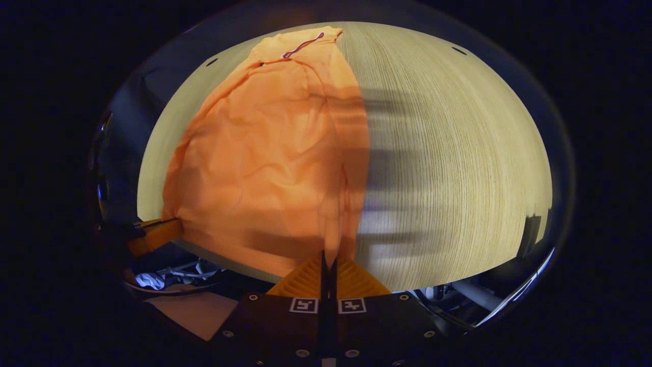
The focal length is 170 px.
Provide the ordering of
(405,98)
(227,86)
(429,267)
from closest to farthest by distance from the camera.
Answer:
(429,267)
(405,98)
(227,86)

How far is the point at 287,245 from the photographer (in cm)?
14.9

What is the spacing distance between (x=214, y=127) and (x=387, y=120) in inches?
9.21

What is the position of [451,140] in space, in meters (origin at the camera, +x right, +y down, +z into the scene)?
(0.144, -0.063, 0.142)

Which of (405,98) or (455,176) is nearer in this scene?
(455,176)

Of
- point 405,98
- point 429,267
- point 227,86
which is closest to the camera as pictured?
point 429,267

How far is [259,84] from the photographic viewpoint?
0.185 meters

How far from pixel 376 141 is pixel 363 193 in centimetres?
6.3

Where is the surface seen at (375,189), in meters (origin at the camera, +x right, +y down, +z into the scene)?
(0.047, 0.002, 0.154)

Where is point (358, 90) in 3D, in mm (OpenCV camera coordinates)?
(39, -135, 166)

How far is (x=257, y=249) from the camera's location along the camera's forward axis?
0.503ft

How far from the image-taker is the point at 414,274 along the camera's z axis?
135 millimetres

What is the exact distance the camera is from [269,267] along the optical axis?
0.152 meters

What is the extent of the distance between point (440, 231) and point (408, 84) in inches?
8.37

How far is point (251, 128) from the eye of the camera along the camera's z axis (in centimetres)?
17.4

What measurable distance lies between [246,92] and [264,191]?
0.180m

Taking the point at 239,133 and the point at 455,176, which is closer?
the point at 455,176

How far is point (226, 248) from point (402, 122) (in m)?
0.266

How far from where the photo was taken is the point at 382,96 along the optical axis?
165 mm

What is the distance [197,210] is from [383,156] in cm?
24.2

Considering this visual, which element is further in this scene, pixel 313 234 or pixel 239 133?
pixel 239 133

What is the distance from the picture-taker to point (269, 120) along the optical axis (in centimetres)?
17.2

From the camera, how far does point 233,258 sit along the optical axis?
0.161m
